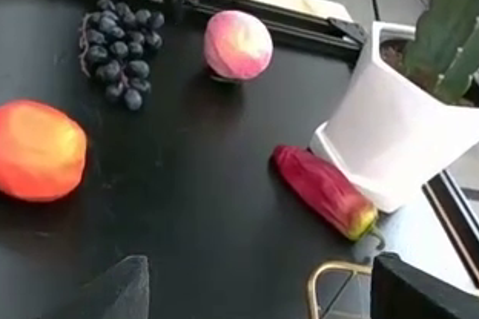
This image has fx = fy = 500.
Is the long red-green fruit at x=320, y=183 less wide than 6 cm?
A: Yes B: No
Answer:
A: Yes
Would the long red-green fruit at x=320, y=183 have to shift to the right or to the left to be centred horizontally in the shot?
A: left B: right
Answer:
A: left
